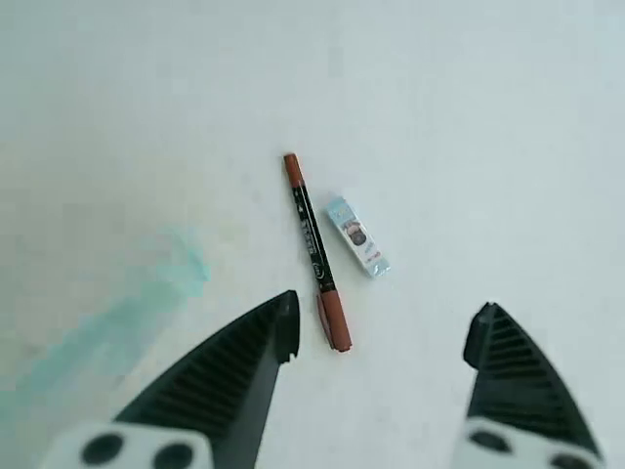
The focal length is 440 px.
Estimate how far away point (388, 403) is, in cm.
28.7
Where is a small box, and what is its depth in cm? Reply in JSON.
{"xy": [357, 235], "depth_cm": 29.1}
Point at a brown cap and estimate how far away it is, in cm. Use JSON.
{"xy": [334, 319], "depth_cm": 28.0}
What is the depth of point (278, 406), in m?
0.28
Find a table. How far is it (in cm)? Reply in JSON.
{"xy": [468, 97], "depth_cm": 30.6}
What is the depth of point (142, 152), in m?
0.29
